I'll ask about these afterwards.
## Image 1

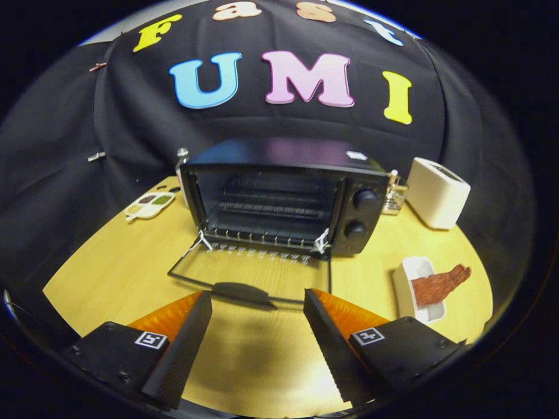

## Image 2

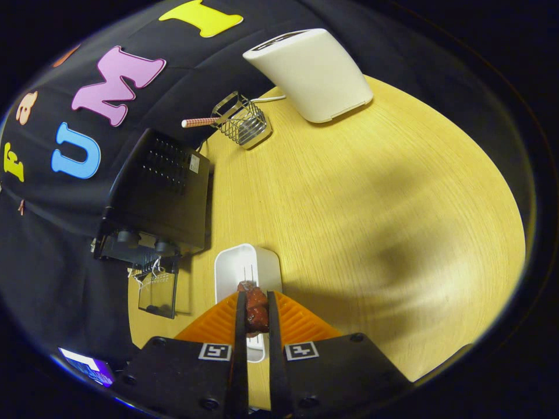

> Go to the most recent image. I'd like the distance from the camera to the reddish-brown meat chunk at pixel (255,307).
4.4 inches
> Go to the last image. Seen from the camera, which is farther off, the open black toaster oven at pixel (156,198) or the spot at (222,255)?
the open black toaster oven at pixel (156,198)
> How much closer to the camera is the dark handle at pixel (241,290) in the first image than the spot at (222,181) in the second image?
5.1 inches
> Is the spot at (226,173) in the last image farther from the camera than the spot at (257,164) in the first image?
yep
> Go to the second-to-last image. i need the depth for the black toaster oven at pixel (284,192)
17.0 inches
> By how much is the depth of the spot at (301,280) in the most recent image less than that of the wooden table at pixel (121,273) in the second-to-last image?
2.9 inches
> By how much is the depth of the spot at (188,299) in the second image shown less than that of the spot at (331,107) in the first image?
13.8 inches
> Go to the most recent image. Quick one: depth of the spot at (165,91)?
17.2 inches
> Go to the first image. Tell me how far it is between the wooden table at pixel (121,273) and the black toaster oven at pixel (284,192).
16.5 inches
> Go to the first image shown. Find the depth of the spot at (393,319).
8.1 inches
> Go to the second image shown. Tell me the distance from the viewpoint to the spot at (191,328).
3.0 inches
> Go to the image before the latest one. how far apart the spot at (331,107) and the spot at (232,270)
29.4 inches
